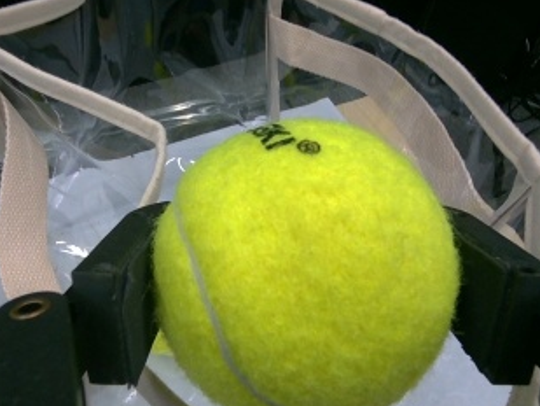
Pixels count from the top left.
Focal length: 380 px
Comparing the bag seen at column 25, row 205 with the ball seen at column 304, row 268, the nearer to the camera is the ball.
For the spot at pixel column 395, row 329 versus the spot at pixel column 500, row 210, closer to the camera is the spot at pixel column 395, row 329.
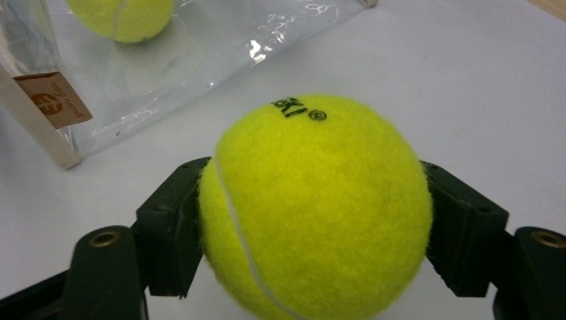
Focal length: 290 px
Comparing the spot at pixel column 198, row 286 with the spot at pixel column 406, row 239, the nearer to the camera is the spot at pixel column 406, row 239.
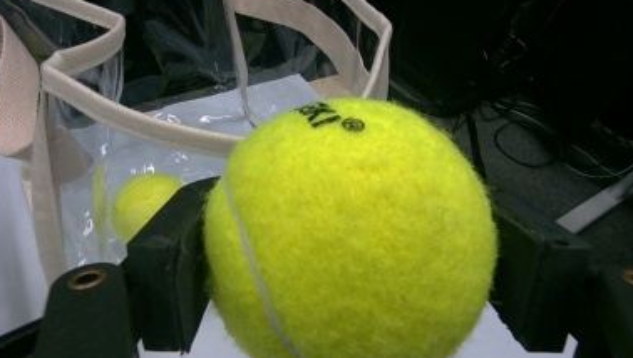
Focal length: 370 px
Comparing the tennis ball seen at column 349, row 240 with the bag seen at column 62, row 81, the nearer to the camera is the tennis ball.
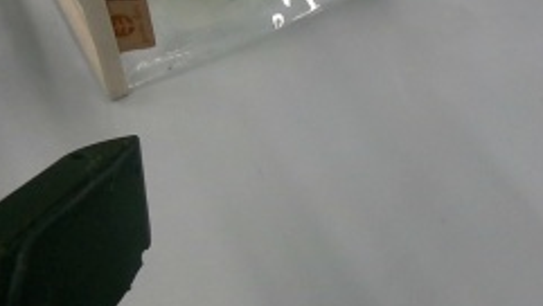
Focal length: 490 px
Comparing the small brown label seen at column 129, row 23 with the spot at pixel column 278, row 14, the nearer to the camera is the small brown label seen at column 129, row 23.
